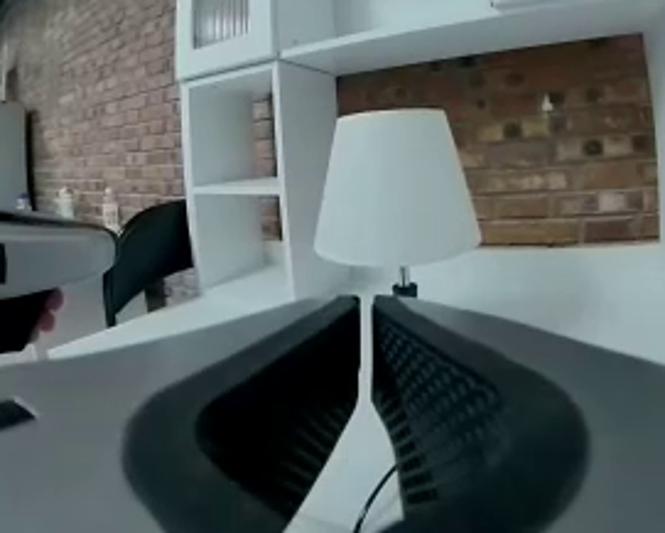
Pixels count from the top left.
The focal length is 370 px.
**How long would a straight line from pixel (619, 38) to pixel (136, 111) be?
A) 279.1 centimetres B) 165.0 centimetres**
B

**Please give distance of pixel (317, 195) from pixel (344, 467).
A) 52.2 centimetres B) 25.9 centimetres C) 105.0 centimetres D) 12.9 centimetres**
A

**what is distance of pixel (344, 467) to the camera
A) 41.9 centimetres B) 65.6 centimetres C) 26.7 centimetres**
A

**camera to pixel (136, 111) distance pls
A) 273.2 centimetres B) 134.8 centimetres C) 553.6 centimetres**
B

